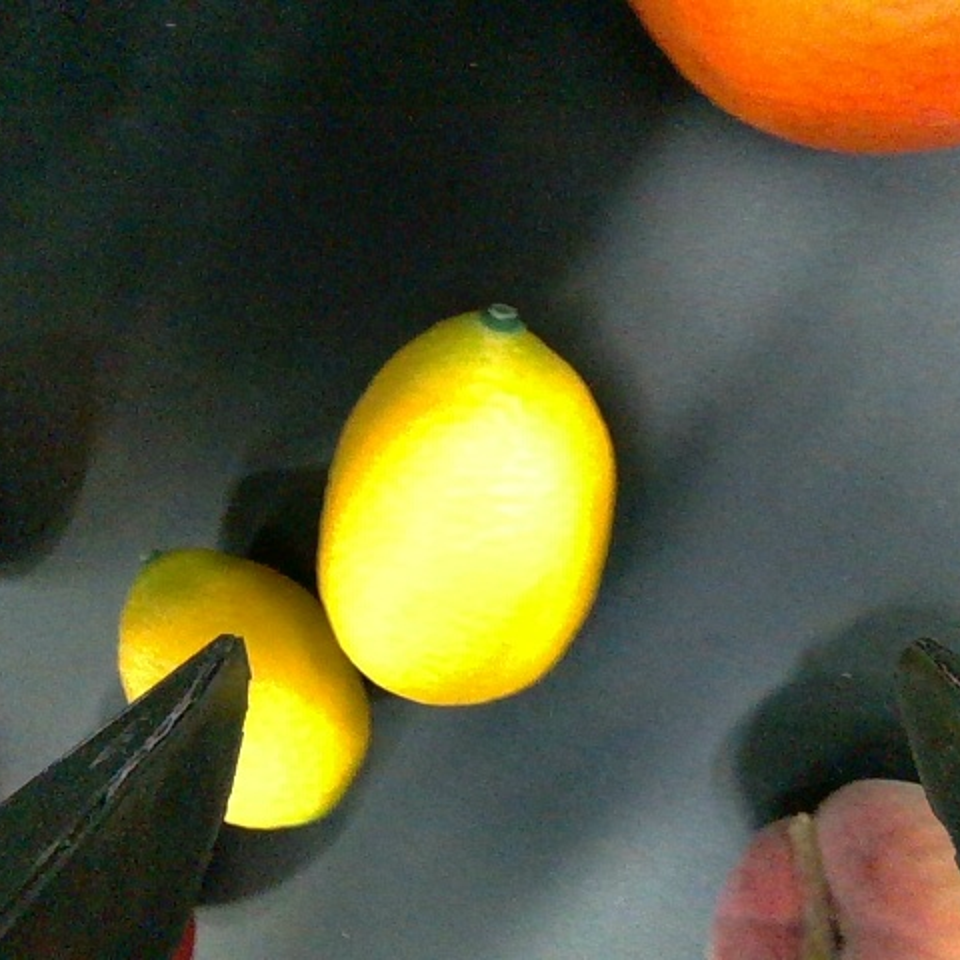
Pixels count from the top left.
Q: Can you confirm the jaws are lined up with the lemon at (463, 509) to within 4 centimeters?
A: yes
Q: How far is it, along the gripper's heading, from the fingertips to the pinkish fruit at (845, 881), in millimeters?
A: In the pointing direction, the distance still to close between the jaws and the pinkish fruit at (845, 881) is 27 millimeters.
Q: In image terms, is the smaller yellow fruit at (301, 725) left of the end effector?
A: yes
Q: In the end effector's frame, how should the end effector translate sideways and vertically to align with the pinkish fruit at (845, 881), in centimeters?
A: Aligning the claw with the pinkish fruit at (845, 881) in gripper coordinates takes 6.4 centimeters right and 8.4 centimeters down.
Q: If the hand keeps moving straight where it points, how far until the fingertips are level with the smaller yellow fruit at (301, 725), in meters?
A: Projected onto the approach axis, the distance from the fingertips to the smaller yellow fruit at (301, 725) comes to 0.064 meters.
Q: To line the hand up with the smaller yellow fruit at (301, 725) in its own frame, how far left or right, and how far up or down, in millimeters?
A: In the end effector's frame, pointing the fingers straight at the smaller yellow fruit at (301, 725) calls for a shift of 58 millimeters left and 78 millimeters down.
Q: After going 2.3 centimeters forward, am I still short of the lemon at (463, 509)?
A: yes
